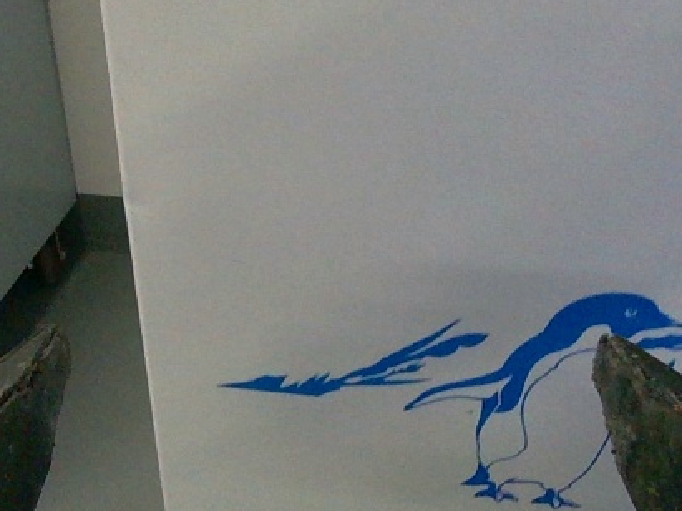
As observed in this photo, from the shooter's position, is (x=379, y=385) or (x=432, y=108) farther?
(x=379, y=385)

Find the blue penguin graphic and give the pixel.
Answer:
[556,390]

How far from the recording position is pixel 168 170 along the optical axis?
247mm

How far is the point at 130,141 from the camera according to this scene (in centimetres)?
24.1

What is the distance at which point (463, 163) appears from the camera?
0.24m

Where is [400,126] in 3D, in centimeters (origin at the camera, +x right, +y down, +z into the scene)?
(2.0, -4.4, 23.0)

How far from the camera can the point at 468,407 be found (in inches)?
11.93

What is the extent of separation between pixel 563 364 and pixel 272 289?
0.12 m

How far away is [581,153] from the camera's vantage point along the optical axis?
0.23 metres

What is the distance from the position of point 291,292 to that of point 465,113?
102 mm

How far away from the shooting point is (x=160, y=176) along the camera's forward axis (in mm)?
249

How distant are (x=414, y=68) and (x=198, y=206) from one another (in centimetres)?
9.8

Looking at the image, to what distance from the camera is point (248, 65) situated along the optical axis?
0.721ft

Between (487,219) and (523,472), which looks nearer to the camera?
(487,219)

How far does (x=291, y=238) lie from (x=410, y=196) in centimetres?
4.9

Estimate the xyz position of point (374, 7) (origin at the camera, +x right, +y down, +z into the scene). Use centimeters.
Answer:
(1.0, -7.8, 20.7)

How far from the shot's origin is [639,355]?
9.8cm
